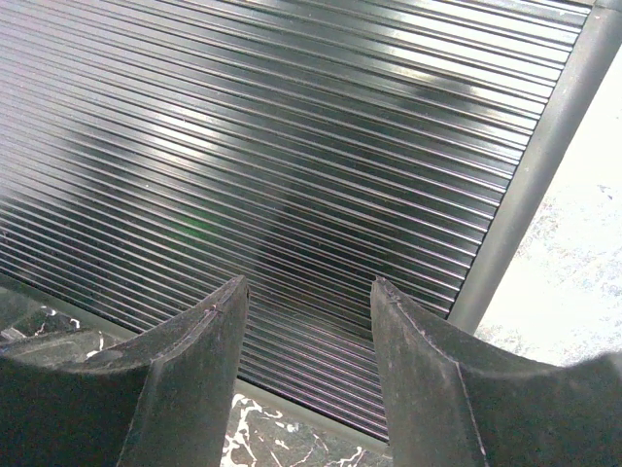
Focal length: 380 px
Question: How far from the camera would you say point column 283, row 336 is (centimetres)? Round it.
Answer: 17 cm.

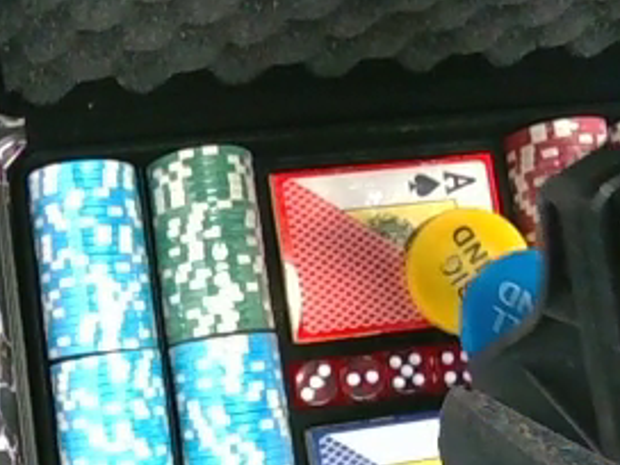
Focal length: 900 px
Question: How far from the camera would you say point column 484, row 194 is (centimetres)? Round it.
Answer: 37 cm.

